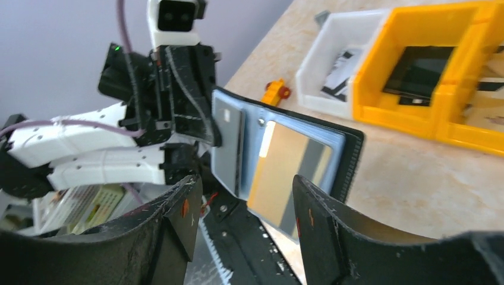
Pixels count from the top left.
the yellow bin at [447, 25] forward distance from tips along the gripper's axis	28.5 cm
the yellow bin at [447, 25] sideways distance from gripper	right by 28.5 cm
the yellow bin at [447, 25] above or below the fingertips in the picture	above
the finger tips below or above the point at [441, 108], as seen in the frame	below
